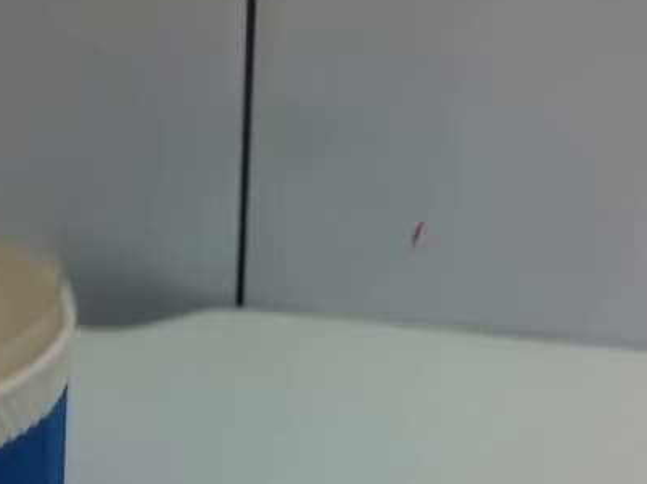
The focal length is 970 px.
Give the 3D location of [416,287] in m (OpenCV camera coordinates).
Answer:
(0.043, 0.021, 0.453)

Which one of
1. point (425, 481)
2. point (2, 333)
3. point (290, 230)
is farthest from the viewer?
point (290, 230)

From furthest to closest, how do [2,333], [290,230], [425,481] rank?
[290,230] > [425,481] > [2,333]

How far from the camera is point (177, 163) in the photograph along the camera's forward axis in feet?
1.396

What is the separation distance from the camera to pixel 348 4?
0.385 meters

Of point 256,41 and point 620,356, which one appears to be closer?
point 256,41

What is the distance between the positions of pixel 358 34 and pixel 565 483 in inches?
7.63

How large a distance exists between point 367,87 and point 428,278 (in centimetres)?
9.8

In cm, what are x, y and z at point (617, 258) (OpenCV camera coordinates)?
(12.9, 0.7, 43.4)

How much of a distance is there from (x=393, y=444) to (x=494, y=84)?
5.91 inches

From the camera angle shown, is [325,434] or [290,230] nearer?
[325,434]

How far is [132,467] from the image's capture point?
0.369m

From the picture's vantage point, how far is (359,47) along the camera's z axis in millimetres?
394

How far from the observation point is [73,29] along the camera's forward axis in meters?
0.395

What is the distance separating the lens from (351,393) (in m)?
0.415

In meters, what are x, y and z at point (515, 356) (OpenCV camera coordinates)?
(0.087, 0.052, 0.444)

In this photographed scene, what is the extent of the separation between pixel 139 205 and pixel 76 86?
0.061 meters

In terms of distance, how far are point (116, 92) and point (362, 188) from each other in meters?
0.113

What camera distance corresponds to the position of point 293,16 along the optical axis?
0.389 meters

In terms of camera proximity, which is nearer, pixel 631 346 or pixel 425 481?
pixel 425 481

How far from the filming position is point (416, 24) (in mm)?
387

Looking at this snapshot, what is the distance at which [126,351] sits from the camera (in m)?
0.429

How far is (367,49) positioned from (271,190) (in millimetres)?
78
